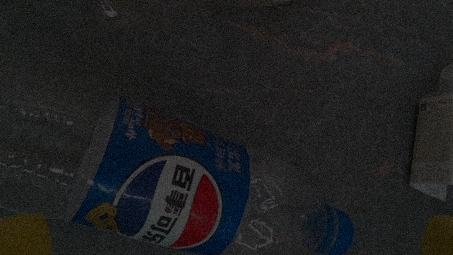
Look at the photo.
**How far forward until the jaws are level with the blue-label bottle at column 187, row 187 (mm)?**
In the pointing direction, the distance still to close between the jaws and the blue-label bottle at column 187, row 187 is 69 mm.

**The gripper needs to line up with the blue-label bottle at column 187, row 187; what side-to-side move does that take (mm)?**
Lining my fingers up with the blue-label bottle at column 187, row 187 takes a sideways move of 22 mm left.

